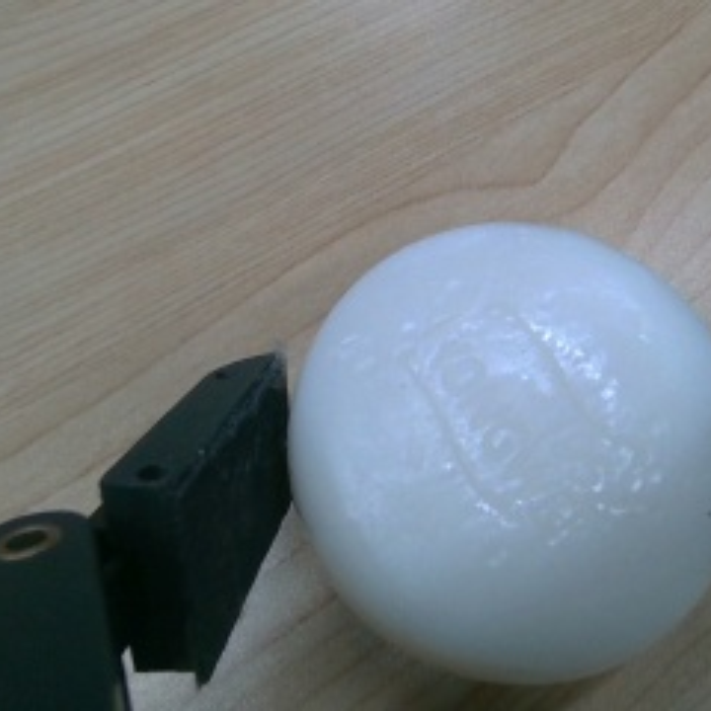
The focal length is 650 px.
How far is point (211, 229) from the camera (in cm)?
13.6
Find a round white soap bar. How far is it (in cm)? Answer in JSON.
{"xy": [519, 428], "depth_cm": 7.2}
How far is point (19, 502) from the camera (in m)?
0.116
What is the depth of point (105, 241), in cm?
13.5
